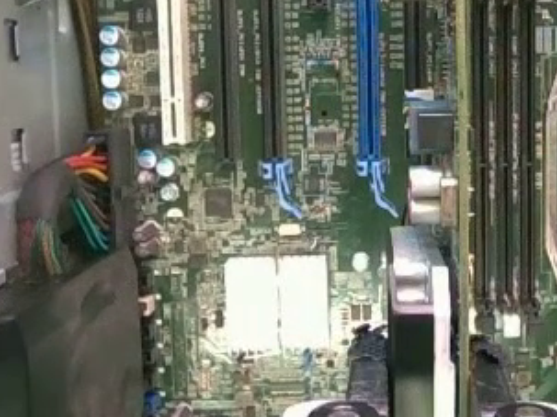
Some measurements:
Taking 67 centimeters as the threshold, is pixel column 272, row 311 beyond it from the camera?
no
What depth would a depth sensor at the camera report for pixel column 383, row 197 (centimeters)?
31 centimeters
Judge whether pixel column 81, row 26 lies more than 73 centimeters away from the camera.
no
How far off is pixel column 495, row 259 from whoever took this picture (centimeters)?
31 centimeters
